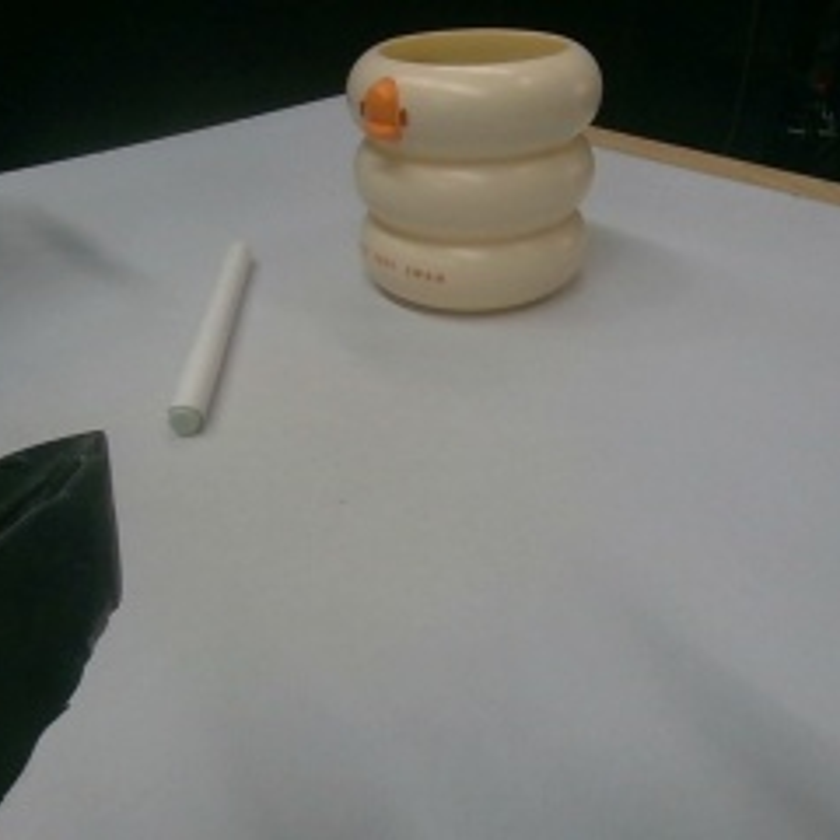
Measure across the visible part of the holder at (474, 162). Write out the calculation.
Real size: about 9.6 cm
Edge pixels: (358, 171), (593, 171)
Size in the image = 593 - 358 = 235 px
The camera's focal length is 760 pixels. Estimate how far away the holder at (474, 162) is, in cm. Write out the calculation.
Distance = focal length * real size / size in the image = 760 * 9.6 / 235 = 31.0 cm
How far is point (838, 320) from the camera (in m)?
0.315
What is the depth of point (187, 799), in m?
0.161
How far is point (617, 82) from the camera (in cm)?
155.2
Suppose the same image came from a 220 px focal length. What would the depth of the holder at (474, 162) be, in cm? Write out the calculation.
Distance = focal length * real size / size in the image = 220 * 9.6 / 235 = 9.0 cm
